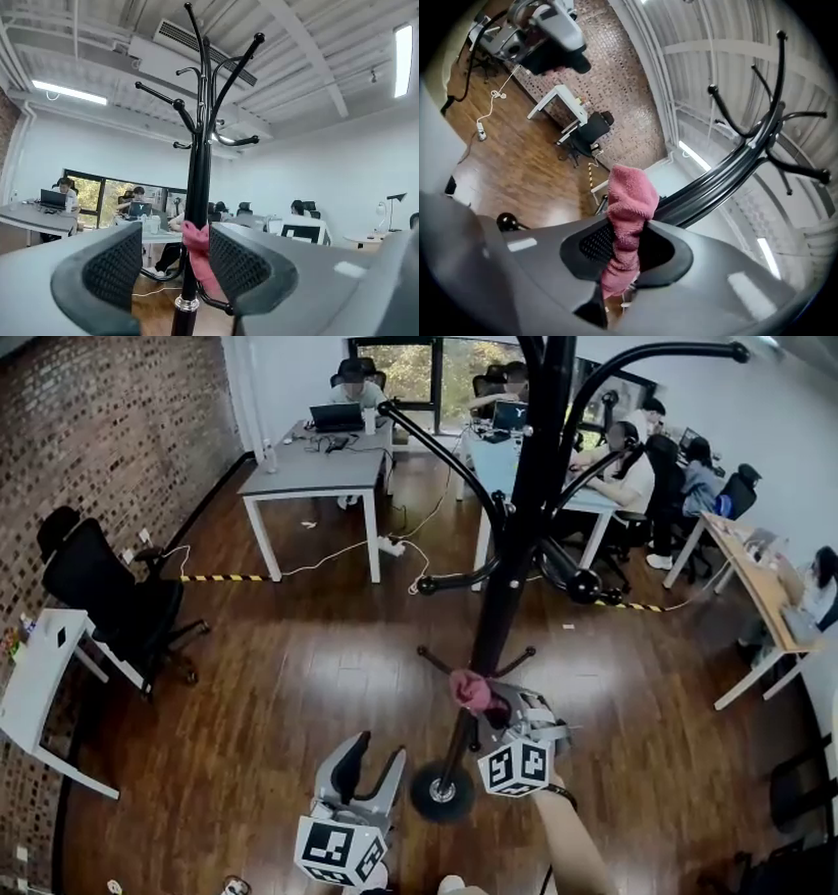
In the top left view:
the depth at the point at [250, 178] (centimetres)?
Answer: 431.7 cm
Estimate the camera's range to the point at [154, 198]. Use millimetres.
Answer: 3851 mm
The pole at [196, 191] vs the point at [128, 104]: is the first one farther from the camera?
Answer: No
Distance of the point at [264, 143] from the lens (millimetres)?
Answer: 4113 mm
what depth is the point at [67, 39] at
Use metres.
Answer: 1.040 m
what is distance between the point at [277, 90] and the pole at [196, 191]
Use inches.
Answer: 110.5 in
